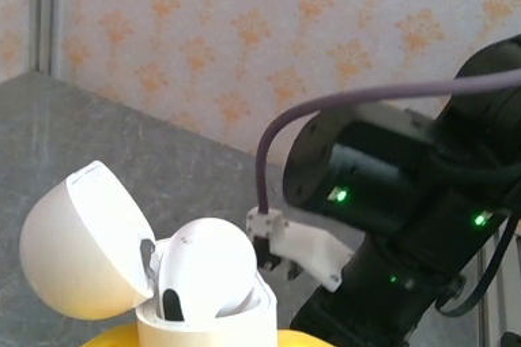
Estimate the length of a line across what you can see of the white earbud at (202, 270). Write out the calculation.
Real size ≈ 1.5 cm
Edges: (158, 270), (256, 270)
Apparent size = 256 - 158 = 98 px
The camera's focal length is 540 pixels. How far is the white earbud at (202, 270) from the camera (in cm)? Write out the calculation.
Distance from the camera = focal length × real size / apparent size = 540 × 1.5 / 98 = 8.3 cm
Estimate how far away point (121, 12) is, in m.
0.818
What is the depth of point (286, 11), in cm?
71.6
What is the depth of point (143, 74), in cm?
84.9
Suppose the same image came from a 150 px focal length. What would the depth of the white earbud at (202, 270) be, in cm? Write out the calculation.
Distance from the camera = focal length × real size / apparent size = 150 × 1.5 / 98 = 2.3 cm
